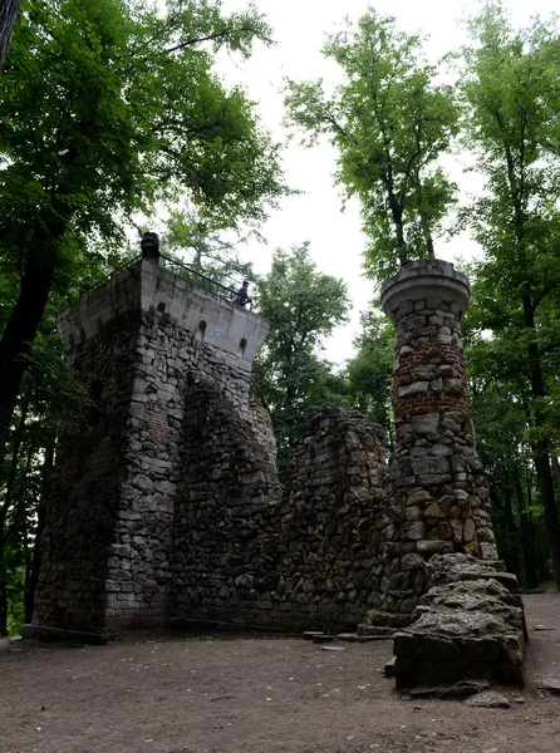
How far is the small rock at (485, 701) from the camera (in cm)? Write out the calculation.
Endpoints: (465, 701), (511, 702)
Physical size ≈ 30.9 cm
Size in the image = √((511 - 465)² + (702 - 701)²) = 46 px
Focal length ≈ 550 px
Distance from the camera = focal length · physical size / size in the image = 550 · 30.9 / 46 = 369.5 cm
